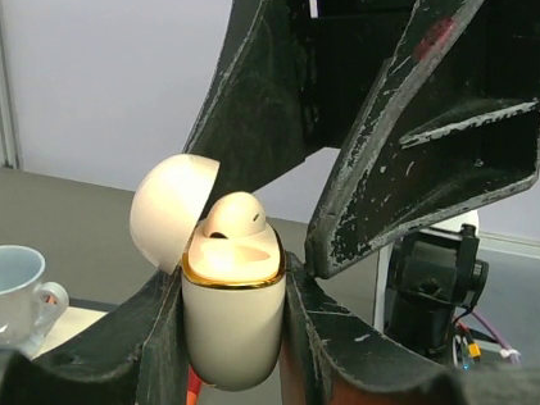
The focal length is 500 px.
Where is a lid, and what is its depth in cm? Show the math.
Pixel: (171, 196)
Edges: (136, 191), (198, 219)
Span in the image = sqrt((198 - 136)^2 + (219 - 191)^2) = 68 px
Real span: about 1.4 cm
Depth = focal length * real span / span in the image = 500 * 1.4 / 68 = 10.3 cm
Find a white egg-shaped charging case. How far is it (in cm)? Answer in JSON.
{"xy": [231, 254], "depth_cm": 11.0}
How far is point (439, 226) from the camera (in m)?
0.484
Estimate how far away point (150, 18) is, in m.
0.813
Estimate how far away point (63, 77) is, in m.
0.904
